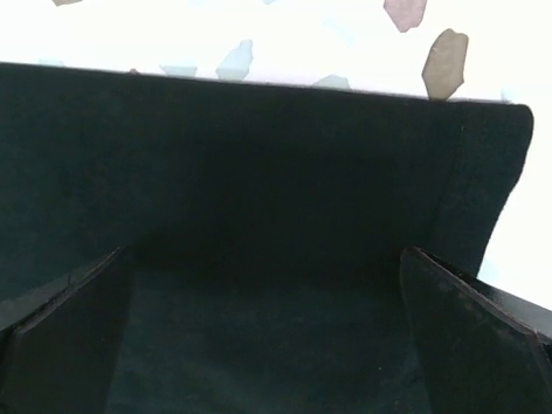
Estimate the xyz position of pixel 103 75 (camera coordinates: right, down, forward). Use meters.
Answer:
(-0.050, -0.038, 0.133)

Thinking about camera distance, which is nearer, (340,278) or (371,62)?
(371,62)

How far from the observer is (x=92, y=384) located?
0.378 feet

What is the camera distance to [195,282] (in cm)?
16.0

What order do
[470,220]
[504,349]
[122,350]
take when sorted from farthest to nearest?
[122,350]
[470,220]
[504,349]

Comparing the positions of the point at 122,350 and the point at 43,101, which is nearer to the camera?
the point at 43,101

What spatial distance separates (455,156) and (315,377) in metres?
0.096

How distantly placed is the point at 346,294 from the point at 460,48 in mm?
86

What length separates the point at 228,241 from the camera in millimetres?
153

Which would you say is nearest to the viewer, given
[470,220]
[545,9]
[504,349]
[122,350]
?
[504,349]

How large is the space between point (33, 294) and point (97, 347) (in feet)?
0.079

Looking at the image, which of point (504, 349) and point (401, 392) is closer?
point (504, 349)

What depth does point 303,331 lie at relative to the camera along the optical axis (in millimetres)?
167

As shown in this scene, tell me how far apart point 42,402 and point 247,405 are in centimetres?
10.6

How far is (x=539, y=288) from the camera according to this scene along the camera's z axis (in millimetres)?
161

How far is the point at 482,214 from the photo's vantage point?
0.147 meters

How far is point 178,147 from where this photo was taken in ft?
0.461

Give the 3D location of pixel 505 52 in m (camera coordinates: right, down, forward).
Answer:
(0.065, -0.044, 0.129)

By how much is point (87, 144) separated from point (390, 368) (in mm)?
132

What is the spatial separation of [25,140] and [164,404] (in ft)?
0.376

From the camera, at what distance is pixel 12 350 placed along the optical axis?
0.079 meters

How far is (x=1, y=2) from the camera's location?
0.127 m

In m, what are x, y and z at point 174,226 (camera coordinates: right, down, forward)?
(-0.033, 0.006, 0.151)
